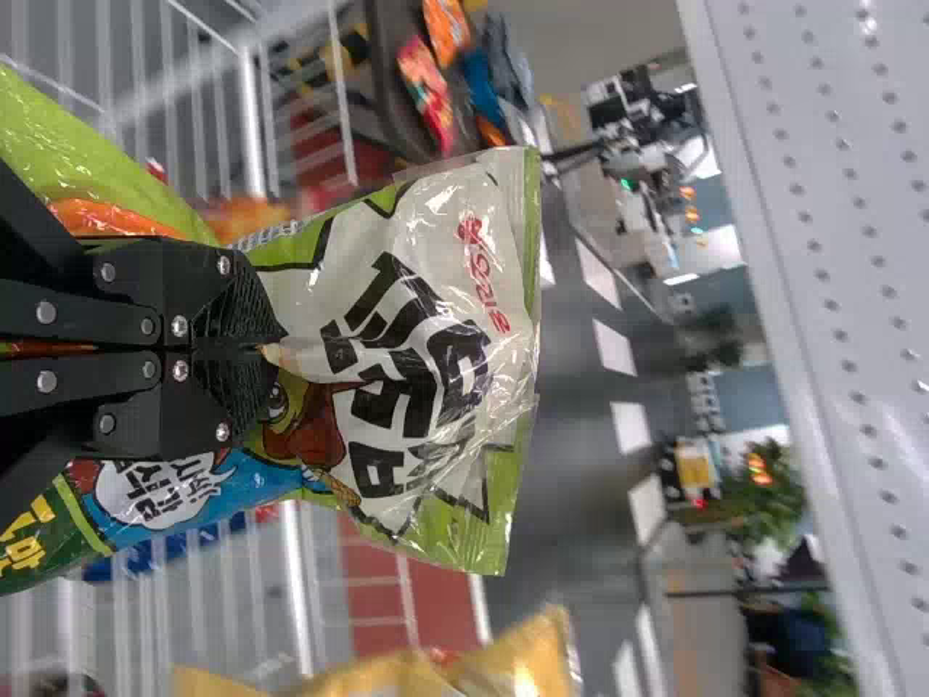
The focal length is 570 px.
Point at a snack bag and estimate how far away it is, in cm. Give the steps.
Position in the image: (424, 80)
Endpoints: (406, 43), (454, 143)
Size in pixels = √((454 − 406)² + (143 − 43)²) = 111 px
Actual size ≈ 23.1 cm
Depth = focal length × actual size / size in pixels = 570 × 23.1 / 111 = 118.6 cm
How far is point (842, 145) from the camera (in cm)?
28.8
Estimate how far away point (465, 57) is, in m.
1.55
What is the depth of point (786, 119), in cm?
30.0
